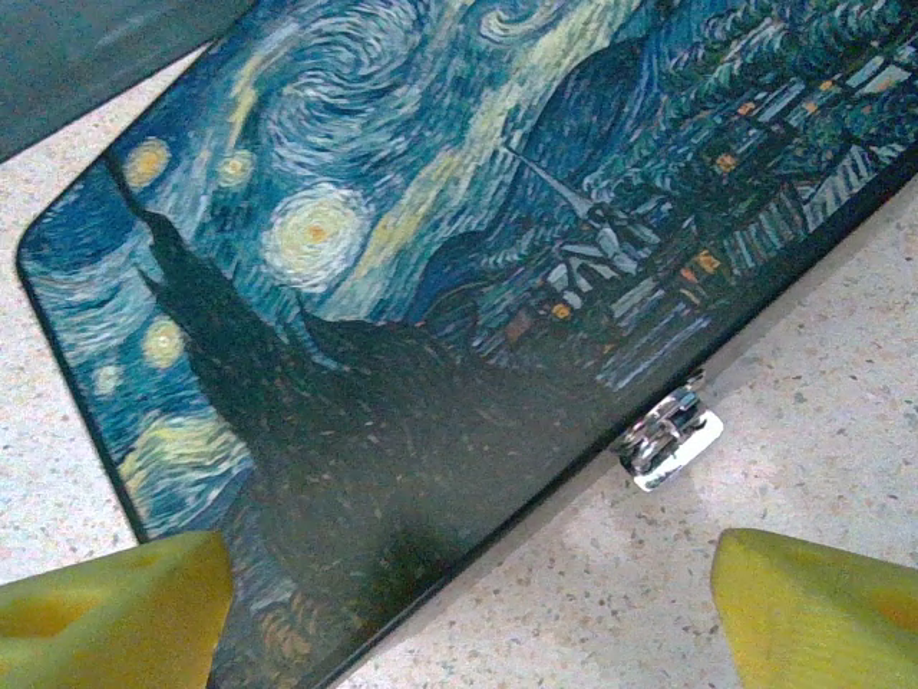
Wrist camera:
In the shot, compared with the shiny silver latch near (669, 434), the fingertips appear lower.
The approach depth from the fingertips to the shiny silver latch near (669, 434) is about 4.7 centimeters.
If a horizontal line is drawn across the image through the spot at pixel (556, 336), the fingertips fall below it.
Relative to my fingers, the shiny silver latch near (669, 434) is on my right.
